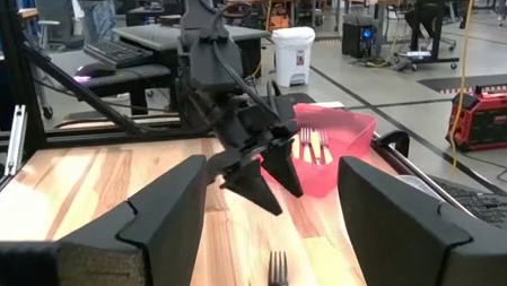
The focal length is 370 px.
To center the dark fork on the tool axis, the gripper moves 4.0 centimeters right and 29.5 centimeters down.
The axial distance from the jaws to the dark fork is 28.8 centimeters.
